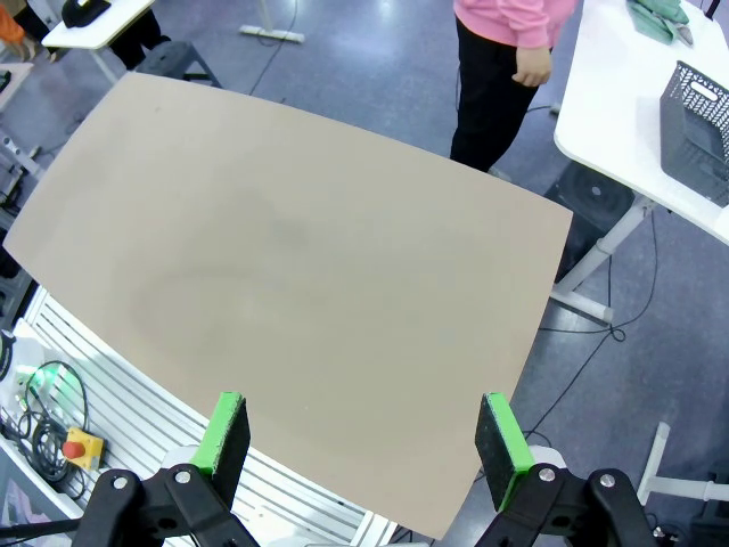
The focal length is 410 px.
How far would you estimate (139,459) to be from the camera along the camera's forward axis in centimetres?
71.3

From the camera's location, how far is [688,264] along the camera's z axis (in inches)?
59.15

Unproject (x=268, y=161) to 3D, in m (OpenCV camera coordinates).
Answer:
(-0.190, -0.235, 0.765)

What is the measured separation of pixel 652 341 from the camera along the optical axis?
1412 millimetres

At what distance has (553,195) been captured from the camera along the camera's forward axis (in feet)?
4.050

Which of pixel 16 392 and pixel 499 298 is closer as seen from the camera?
pixel 499 298

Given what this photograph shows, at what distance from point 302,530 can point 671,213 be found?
2013 mm

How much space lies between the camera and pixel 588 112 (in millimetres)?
765

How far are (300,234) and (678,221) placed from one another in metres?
1.858

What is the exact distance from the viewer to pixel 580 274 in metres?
1.290

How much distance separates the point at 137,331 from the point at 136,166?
0.383 meters

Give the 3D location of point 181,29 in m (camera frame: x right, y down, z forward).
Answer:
(-1.335, -1.833, 2.385)

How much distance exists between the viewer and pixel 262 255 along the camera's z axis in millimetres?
694

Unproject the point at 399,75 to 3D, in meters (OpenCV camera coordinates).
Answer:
(0.176, -1.089, 1.993)

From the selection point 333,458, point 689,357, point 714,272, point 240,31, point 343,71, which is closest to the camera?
point 333,458

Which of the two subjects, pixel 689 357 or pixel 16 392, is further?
pixel 689 357

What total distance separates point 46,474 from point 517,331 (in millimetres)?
1063

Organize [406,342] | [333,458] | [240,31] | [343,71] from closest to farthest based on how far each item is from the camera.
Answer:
[333,458] → [406,342] → [343,71] → [240,31]

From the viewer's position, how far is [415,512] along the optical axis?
1.760ft

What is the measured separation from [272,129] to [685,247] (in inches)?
73.08

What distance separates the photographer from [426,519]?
0.532 meters

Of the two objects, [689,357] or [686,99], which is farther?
[689,357]

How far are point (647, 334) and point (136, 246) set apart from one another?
1786 mm
